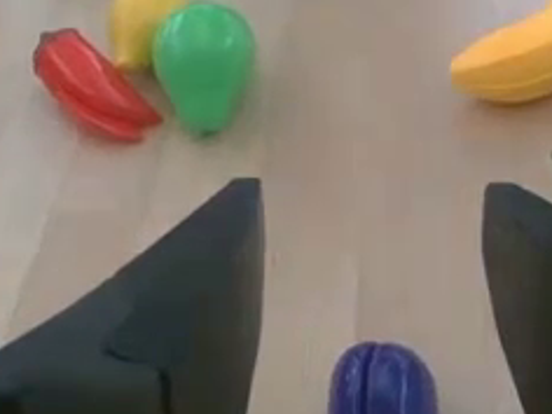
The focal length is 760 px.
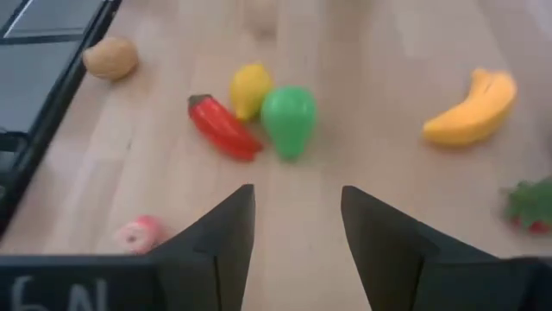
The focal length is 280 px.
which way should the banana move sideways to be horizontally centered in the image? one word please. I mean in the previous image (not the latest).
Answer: Left.
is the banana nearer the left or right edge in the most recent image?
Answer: Right.
